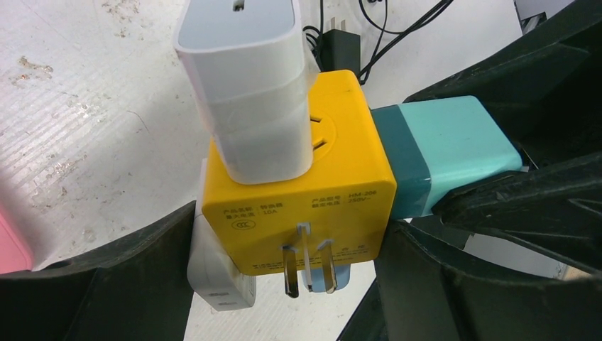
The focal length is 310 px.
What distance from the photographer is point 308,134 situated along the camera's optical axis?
3.31 inches

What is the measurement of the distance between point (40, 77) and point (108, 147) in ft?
0.175

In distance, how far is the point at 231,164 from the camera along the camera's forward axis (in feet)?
0.278

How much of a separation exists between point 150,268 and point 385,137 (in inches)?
3.43

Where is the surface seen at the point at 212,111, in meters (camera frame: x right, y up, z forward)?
(-0.020, 0.015, 0.070)

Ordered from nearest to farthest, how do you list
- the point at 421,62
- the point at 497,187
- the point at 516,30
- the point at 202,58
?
the point at 202,58, the point at 497,187, the point at 421,62, the point at 516,30

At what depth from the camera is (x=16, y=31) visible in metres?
0.175

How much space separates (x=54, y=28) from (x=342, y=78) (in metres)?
0.185

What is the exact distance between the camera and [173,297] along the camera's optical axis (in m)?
0.100

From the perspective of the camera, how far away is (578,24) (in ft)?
0.375

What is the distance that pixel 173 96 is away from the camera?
0.737 feet

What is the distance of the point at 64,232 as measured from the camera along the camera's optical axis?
194 millimetres

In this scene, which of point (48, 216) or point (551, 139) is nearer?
point (551, 139)

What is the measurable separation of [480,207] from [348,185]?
0.144 feet

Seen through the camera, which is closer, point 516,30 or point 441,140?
point 441,140

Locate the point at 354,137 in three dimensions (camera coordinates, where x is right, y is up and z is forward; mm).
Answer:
(18, 12, 100)

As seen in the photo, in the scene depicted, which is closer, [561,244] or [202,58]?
[202,58]

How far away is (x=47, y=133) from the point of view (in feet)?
0.609

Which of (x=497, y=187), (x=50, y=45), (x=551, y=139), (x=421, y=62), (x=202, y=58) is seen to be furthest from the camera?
(x=421, y=62)

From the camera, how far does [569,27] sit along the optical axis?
4.54 inches

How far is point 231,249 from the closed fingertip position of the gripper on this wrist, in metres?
0.047

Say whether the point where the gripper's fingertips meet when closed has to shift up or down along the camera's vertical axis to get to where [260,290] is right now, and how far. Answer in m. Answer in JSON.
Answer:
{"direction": "down", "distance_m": 0.088}

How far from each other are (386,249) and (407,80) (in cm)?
31.2

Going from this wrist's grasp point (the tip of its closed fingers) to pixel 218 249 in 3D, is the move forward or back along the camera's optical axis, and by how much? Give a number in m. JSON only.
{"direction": "back", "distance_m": 0.039}

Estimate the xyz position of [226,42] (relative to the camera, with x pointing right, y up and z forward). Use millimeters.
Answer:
(-15, 27, 61)

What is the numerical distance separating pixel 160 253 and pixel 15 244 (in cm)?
12.8

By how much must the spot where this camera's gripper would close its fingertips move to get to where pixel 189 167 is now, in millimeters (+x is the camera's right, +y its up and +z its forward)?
(-79, 22, 85)
